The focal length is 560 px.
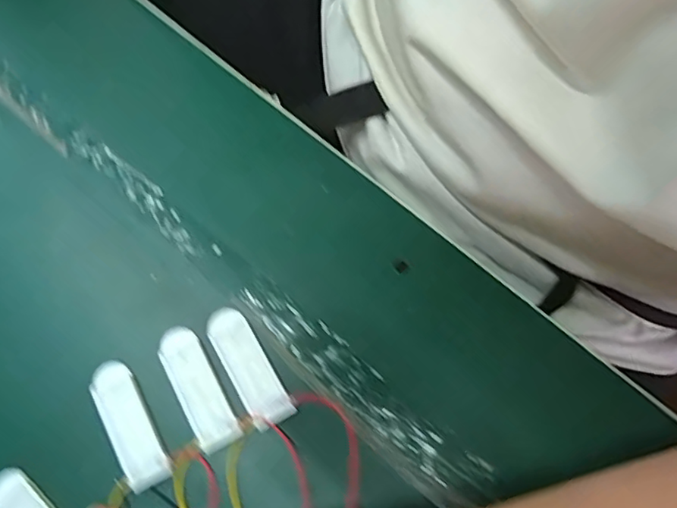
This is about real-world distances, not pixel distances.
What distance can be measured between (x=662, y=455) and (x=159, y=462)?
0.213m

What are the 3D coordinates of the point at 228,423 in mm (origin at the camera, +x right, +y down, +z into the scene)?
(-52, 79, 253)

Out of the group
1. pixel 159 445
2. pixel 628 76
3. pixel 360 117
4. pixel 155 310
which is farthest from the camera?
pixel 360 117

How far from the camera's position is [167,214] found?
0.959ft

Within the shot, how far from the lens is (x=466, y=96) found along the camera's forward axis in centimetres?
27.5

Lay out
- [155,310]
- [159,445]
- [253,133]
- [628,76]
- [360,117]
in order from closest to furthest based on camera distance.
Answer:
[628,76] < [159,445] < [155,310] < [253,133] < [360,117]

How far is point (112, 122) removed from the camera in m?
0.309

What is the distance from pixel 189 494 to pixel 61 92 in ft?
0.760

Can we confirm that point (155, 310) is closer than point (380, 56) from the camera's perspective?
Yes

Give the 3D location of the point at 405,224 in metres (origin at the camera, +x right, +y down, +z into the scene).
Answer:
(0.034, -0.015, 0.297)

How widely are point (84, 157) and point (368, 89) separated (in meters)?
0.169

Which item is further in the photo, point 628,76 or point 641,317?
point 641,317

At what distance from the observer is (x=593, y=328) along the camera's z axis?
1.171ft

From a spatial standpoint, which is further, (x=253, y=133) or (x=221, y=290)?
(x=253, y=133)

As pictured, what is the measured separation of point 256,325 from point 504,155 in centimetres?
14.3

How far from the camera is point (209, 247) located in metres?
0.289

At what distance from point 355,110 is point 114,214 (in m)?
0.154

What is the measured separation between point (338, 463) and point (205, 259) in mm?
132

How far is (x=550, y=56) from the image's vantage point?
0.237 metres

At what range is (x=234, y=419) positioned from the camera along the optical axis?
0.254m

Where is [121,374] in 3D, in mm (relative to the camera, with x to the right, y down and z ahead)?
(-105, 58, 260)

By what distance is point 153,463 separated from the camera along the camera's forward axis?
0.246m

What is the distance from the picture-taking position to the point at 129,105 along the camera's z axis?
314mm
